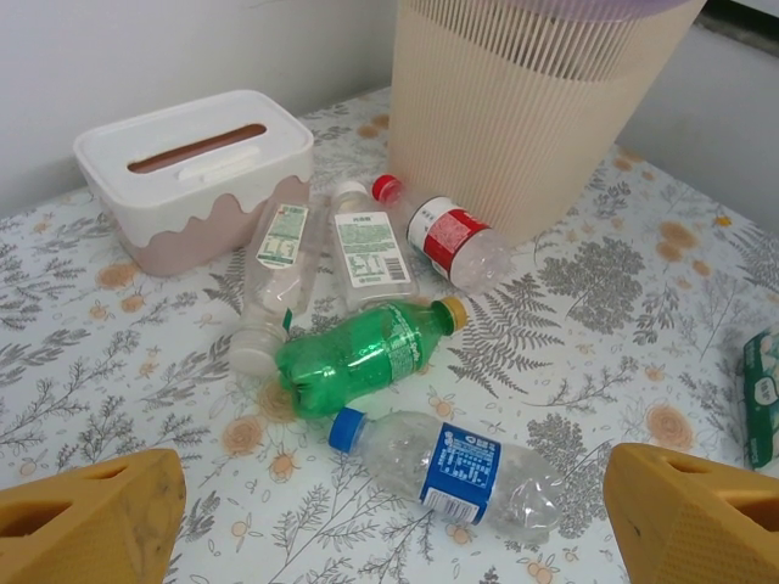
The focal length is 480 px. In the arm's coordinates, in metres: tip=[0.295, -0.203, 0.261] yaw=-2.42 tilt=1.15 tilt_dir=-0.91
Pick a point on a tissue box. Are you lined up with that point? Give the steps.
Tissue box: at (196, 170)
Where the gripper would land, going straight down: below the picture
Gap right in the picture ~ -0.144 m
Gap up in the picture ~ 0.309 m
Picture right, in the arm's axes = (cos(yaw), sin(yaw)) = (cos(-2.42), sin(-2.42)) = (-0.751, -0.661)
Picture up, in the arm's axes = (-sin(yaw), cos(yaw)) = (0.661, -0.751)
Move = gap right * picture right + gap up * picture up = -0.144 * (-0.751, -0.661) + 0.309 * (0.661, -0.751) = (0.312, -0.137) m
New position = tip + move = (0.295, -0.203) + (0.312, -0.137) = (0.607, -0.340) m
Length of the move = sqrt(0.312**2 + (-0.137)**2) = 0.341 m
Lined up (within 0.02 m)? 0.341 >= 0.02, so no
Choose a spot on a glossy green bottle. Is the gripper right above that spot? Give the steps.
Glossy green bottle: at (366, 355)
Where the gripper would land, going straight down: below the picture
Gap right in the picture ~ 0.008 m
Gap up in the picture ~ 0.158 m
Picture right, in the arm's axes = (cos(yaw), sin(yaw)) = (cos(-2.42), sin(-2.42)) = (-0.751, -0.661)
Picture up, in the arm's axes = (-sin(yaw), cos(yaw)) = (0.661, -0.751)
Move = gap right * picture right + gap up * picture up = 0.008 * (-0.751, -0.661) + 0.158 * (0.661, -0.751) = (0.098, -0.124) m
New position = tip + move = (0.295, -0.203) + (0.098, -0.124) = (0.393, -0.327) m
Length of the move = sqrt(0.098**2 + (-0.124)**2) = 0.158 m
Lined up (within 0.02 m)? 0.158 >= 0.02, so no
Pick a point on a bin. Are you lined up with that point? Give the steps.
Bin: at (523, 122)
Where the gripper would land, going straight down: below the picture
Gap right in the picture ~ 0.129 m
Gap up in the picture ~ 0.336 m
Picture right, in the arm's axes = (cos(yaw), sin(yaw)) = (cos(-2.42), sin(-2.42)) = (-0.751, -0.661)
Picture up, in the arm's axes = (-sin(yaw), cos(yaw)) = (0.661, -0.751)
Move = gap right * picture right + gap up * picture up = 0.129 * (-0.751, -0.661) + 0.336 * (0.661, -0.751) = (0.125, -0.338) m
New position = tip + move = (0.295, -0.203) + (0.125, -0.338) = (0.420, -0.541) m
Length of the move = sqrt(0.125**2 + (-0.338)**2) = 0.360 m
Lined up (within 0.02 m)? 0.360 >= 0.02, so no
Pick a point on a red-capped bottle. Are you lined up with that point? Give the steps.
Red-capped bottle: at (450, 237)
Where the gripper would land, going straight down: below the picture
Gap right in the picture ~ 0.081 m
Gap up in the picture ~ 0.283 m
Picture right, in the arm's axes = (cos(yaw), sin(yaw)) = (cos(-2.42), sin(-2.42)) = (-0.751, -0.661)
Picture up, in the arm's axes = (-sin(yaw), cos(yaw)) = (0.661, -0.751)
Move = gap right * picture right + gap up * picture up = 0.081 * (-0.751, -0.661) + 0.283 * (0.661, -0.751) = (0.126, -0.266) m
New position = tip + move = (0.295, -0.203) + (0.126, -0.266) = (0.421, -0.469) m
Length of the move = sqrt(0.126**2 + (-0.266)**2) = 0.294 m
Lined up (within 0.02 m)? 0.294 >= 0.02, so no
